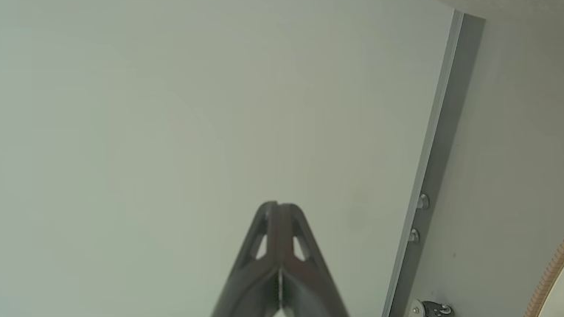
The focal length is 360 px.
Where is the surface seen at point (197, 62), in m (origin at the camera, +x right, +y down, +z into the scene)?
(-0.147, -0.166, 0.652)

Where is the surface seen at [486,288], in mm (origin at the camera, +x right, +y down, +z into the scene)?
(411, 259, 702)

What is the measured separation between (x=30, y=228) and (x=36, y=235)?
20 millimetres

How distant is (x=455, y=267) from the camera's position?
0.80 meters

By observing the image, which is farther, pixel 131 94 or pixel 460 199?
pixel 460 199

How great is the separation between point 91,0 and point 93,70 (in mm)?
107

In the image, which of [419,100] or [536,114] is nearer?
[536,114]

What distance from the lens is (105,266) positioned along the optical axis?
0.79 m

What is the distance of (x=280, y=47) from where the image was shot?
2.170 ft

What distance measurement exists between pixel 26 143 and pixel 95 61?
207mm

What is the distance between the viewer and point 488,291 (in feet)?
2.28

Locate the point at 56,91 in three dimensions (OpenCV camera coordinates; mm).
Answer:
(-390, -116, 630)

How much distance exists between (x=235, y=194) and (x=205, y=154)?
0.11 m

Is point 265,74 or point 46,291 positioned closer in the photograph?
point 265,74

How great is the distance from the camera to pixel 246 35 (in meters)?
0.65

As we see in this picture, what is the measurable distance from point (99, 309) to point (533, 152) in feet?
3.21

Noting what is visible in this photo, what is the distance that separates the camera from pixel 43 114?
639mm

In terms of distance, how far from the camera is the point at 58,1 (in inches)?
22.91

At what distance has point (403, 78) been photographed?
2.331 ft

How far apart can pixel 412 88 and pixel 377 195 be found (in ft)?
0.77

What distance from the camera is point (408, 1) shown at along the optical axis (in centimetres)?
65.6
